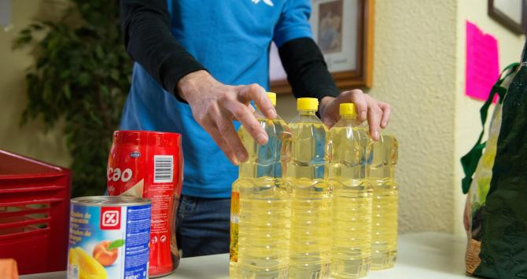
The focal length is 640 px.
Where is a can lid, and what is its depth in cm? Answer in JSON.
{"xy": [110, 200], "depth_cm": 86.6}
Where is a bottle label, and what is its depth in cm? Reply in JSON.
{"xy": [234, 225], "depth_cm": 90.1}
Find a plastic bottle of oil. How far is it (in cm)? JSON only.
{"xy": [384, 201], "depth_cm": 109.1}
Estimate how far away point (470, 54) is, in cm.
152.5
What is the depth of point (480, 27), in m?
1.59
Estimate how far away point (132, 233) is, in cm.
83.3
